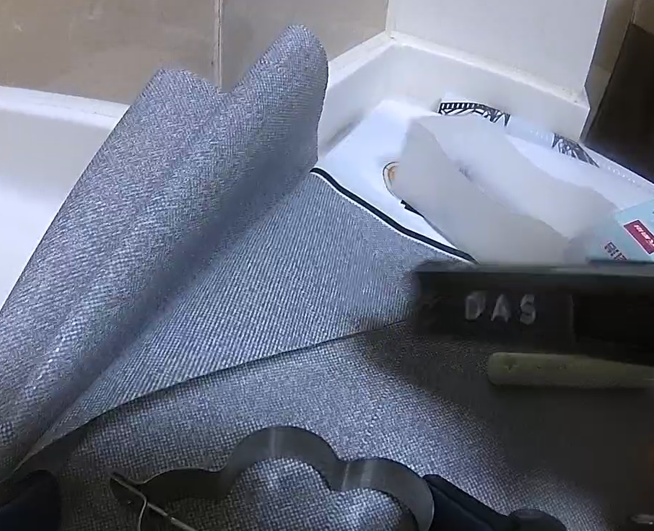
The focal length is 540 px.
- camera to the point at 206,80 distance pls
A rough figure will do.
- Roughly 19 cm
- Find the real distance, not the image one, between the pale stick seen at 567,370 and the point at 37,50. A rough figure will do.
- Roughly 27 cm
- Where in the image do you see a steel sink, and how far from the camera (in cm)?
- Not visible
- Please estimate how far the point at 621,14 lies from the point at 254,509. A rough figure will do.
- Roughly 47 cm
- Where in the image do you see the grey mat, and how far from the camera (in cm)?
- 328,364, 18 cm
